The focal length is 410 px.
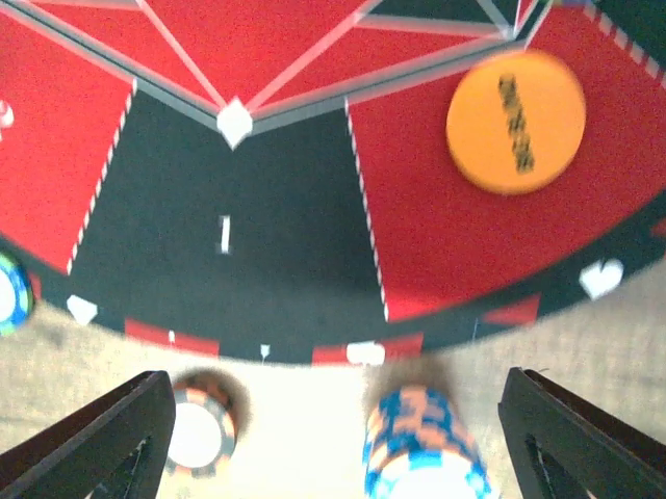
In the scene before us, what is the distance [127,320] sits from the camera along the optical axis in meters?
0.18

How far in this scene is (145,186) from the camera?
0.558 ft

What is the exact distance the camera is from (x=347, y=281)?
0.17 meters

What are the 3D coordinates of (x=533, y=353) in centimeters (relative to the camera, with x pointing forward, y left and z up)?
(16.4, -8.2, -4.3)

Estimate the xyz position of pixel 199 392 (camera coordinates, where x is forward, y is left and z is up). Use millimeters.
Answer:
(170, 55, -60)

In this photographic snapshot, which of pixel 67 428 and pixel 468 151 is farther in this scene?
pixel 468 151

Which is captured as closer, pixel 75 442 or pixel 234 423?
pixel 75 442

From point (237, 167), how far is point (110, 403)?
0.11 m

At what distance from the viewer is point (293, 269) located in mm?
168

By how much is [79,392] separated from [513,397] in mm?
189

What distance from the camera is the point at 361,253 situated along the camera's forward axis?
16.4 cm

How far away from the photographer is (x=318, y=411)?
0.18 meters

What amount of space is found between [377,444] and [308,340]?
0.05 m

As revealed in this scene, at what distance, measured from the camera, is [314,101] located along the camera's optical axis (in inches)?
6.24

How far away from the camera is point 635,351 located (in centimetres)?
15.9

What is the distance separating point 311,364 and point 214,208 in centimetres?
7.7

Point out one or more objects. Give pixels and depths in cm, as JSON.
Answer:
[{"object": "table", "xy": [303, 406], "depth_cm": 17.8}, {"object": "round mat", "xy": [292, 239], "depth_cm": 16.6}, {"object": "orange button", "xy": [515, 122], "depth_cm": 14.7}]
